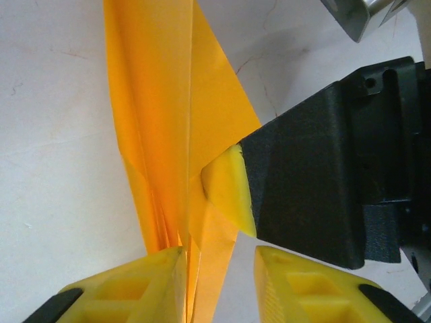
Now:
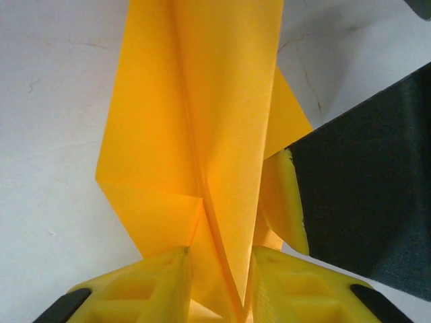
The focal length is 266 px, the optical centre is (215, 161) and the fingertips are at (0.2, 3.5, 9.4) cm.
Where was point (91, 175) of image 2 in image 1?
[68, 172]
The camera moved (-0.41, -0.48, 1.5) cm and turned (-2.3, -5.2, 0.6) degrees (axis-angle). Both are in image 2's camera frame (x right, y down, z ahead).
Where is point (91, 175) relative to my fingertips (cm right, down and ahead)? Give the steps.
In image 1: (68, 172)
Lens distortion: small
Corrected for the turn = (68, 172) rotated by (2.3, 5.2, -0.6) degrees = (98, 162)
Parallax in y = 162 − 175 = -13 px
Pixels from centre = 162 − 161 = 1 px
Depth = (focal length × move down − pixels from centre × move ahead) / parallax = (266 × (-0.48) − 1 × 1.5) / (-13) = (-127.68 − 1.5) / (-13) = -129.18 / (-13) = 9.9 cm
Right of the camera = (x − centre x) × depth / focal length = (91 − 215) × 9.9 / 266 = -4.6 cm
Down from the camera = (y − centre y) × depth / focal length = (175 − 161) × 9.9 / 266 = 0.5 cm
Offset = (right, down, depth) − fingertips = (-4.6, 0.5, 9.9) − (0.2, 3.5, 9.4) = (-4.8, -3.0, 0.5) cm
Between the fingers? no
